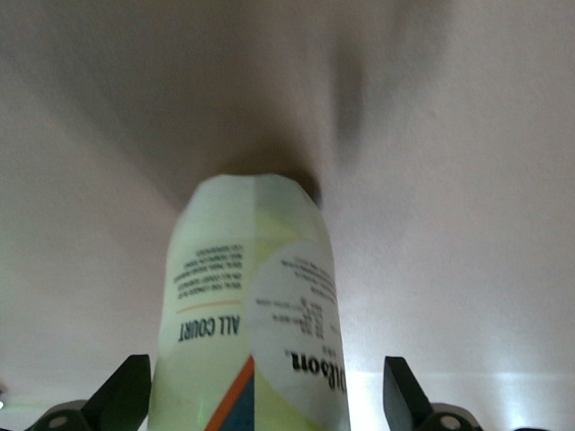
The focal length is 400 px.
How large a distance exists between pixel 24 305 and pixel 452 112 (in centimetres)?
33.0

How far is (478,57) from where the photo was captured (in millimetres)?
132

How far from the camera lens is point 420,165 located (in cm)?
17.2

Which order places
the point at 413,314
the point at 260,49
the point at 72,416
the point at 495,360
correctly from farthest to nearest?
1. the point at 495,360
2. the point at 413,314
3. the point at 260,49
4. the point at 72,416

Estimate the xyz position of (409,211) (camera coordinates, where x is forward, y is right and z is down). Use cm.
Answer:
(19.8, 6.2, -0.2)

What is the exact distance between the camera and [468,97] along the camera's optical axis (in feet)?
0.472

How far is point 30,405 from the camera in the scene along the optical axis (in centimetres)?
64.9

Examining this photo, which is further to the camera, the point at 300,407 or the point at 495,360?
the point at 495,360

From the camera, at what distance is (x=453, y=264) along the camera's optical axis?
0.239m

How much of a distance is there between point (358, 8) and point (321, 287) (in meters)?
0.093

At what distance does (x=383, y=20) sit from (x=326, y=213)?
99 millimetres

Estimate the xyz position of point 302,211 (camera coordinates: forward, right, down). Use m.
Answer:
(0.160, 0.006, -0.001)

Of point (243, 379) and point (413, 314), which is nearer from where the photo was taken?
point (243, 379)

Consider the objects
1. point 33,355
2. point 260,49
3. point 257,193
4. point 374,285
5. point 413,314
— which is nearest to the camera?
point 260,49

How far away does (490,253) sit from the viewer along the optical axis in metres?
0.228

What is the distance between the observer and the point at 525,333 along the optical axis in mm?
326

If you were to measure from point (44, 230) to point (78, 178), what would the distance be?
2.34 inches

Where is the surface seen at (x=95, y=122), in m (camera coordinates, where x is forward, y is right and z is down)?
(0.159, -0.077, -0.037)

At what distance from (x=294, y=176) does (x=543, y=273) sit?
180mm

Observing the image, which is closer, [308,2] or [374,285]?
[308,2]

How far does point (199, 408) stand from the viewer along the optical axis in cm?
11.1

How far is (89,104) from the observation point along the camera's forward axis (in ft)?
0.498

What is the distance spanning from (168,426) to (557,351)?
0.384 metres
